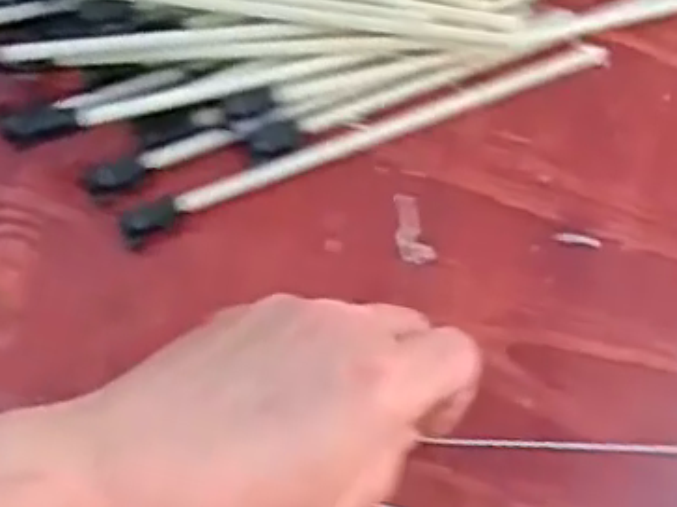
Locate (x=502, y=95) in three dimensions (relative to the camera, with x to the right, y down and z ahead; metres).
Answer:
(0.065, -0.063, 0.409)

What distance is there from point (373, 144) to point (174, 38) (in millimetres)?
89

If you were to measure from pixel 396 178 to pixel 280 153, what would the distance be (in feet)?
0.149

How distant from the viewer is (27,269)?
38.4cm

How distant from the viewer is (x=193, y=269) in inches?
15.18

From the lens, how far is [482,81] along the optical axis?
40.9 cm

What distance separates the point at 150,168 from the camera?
38.7cm

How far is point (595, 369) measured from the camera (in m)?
0.370

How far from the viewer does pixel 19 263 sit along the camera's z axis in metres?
0.384

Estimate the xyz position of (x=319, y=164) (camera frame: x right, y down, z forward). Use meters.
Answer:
(-0.007, -0.034, 0.399)

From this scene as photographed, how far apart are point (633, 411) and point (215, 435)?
6.40 inches

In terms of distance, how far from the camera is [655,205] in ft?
1.280

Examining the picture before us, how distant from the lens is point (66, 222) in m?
0.390

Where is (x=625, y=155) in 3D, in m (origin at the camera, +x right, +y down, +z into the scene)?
(0.112, -0.038, 0.399)

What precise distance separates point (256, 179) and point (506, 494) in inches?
5.80

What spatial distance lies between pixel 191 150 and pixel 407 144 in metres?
0.084

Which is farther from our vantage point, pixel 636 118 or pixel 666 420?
pixel 636 118

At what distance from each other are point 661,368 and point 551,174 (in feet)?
0.276

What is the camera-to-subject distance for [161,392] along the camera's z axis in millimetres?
287

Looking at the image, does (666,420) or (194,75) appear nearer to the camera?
(666,420)
